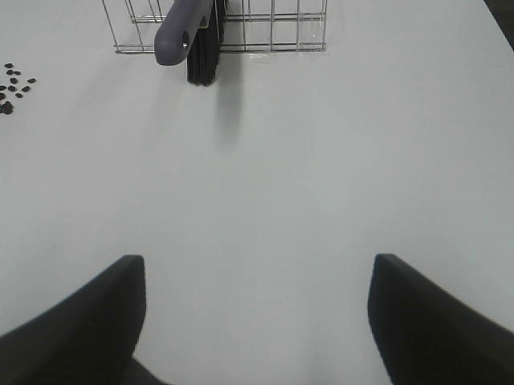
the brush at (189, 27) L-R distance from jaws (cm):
5.7 to the left
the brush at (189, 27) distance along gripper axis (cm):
30.0
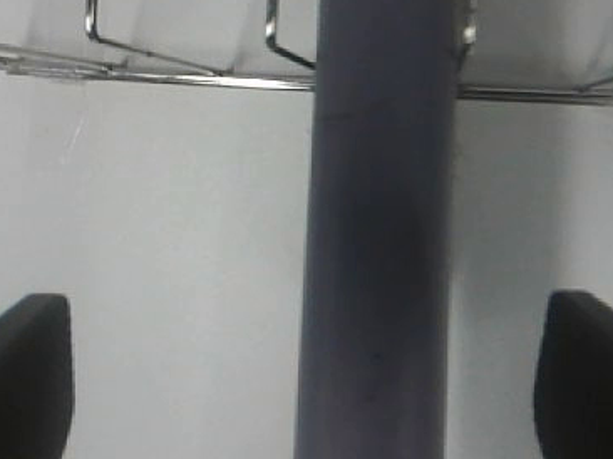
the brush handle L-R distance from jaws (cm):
1.7 to the right
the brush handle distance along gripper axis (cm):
5.0
